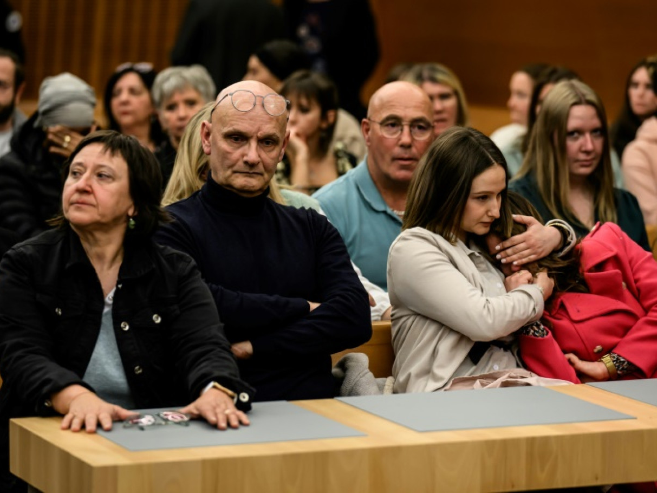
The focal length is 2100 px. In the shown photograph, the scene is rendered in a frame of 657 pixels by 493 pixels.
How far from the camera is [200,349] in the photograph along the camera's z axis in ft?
17.4

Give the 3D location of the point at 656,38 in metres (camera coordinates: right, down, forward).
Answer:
(2.35, -1.49, 15.03)

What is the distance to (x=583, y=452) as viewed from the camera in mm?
5073

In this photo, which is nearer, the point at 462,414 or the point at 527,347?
the point at 462,414

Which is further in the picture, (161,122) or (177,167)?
(161,122)

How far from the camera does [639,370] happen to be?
21.4 ft

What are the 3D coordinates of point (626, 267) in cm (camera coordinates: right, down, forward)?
(95, 7, 669)

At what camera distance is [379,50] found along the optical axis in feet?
47.5

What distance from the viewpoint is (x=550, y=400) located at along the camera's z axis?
18.4 ft

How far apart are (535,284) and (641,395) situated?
735mm

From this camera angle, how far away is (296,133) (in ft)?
34.4

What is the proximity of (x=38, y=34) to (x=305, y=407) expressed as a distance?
11.7m

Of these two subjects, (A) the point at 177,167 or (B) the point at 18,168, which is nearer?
(A) the point at 177,167

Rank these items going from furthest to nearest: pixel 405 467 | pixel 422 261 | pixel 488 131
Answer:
pixel 488 131
pixel 422 261
pixel 405 467

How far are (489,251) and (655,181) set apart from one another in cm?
456

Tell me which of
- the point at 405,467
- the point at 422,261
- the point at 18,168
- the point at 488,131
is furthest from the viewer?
the point at 488,131

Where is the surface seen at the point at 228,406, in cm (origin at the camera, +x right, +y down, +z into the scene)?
(-24, 38, 500)

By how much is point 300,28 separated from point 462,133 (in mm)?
7934

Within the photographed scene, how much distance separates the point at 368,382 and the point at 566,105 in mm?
2599

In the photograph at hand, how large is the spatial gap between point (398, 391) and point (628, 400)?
3.14 ft

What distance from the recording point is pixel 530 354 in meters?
6.36

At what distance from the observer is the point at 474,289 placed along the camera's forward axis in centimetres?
615

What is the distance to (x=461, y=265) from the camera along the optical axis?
20.8 feet
